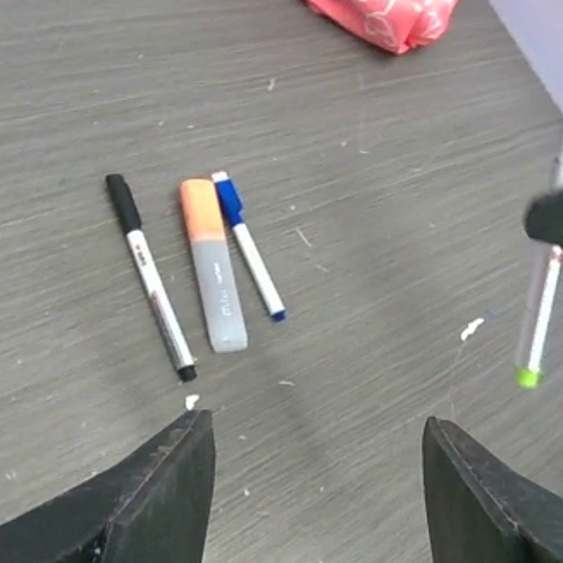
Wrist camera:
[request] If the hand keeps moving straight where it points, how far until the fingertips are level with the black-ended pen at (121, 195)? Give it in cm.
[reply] 26.1 cm
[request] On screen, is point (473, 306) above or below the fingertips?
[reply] Above
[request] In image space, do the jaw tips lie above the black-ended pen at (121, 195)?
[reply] No
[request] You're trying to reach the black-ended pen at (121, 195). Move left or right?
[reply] Left
